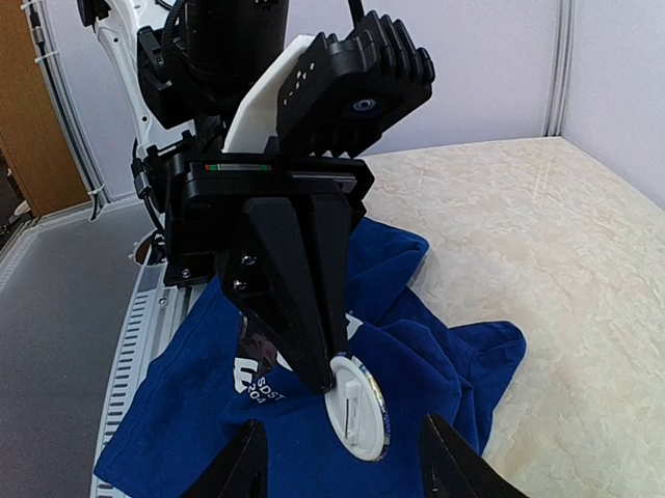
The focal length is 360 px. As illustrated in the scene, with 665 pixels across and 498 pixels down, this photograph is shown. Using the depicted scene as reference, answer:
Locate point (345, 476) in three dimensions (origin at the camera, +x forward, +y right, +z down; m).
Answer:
(0.165, 0.006, 0.123)

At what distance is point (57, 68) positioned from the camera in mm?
428

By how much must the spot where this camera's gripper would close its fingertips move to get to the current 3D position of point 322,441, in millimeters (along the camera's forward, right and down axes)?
(87, -8, 56)

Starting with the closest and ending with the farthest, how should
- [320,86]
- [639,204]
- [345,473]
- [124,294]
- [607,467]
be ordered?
1. [320,86]
2. [345,473]
3. [607,467]
4. [124,294]
5. [639,204]

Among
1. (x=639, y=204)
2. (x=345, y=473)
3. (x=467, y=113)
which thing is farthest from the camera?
(x=467, y=113)

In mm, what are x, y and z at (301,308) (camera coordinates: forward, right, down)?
(127, -12, 21)

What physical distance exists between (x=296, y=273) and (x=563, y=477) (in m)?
0.265

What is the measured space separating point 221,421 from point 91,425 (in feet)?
0.576

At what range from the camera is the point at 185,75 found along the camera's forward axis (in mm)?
176

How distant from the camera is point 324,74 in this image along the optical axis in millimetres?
87

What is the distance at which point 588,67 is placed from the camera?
0.549 m

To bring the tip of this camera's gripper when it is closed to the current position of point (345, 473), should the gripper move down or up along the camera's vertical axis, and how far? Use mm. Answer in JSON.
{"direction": "down", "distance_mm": 69}

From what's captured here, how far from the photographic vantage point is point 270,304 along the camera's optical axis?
0.156 m

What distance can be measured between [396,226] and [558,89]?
1.887 ft

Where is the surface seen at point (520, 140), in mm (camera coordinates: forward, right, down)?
(666, 397, -235)

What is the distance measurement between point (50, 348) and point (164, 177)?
0.266 metres

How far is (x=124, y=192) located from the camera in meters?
0.614

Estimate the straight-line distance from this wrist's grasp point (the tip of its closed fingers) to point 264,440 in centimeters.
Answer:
2.3

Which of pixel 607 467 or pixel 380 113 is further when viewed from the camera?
pixel 607 467

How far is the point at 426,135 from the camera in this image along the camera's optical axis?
688 mm

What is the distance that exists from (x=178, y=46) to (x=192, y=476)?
0.307m

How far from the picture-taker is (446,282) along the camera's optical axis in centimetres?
37.6

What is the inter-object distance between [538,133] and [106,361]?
0.945 metres

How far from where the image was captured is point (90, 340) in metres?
0.344

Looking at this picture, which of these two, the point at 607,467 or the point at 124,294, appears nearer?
the point at 607,467

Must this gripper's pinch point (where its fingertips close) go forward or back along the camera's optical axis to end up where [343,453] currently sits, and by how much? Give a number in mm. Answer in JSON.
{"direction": "forward", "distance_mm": 80}
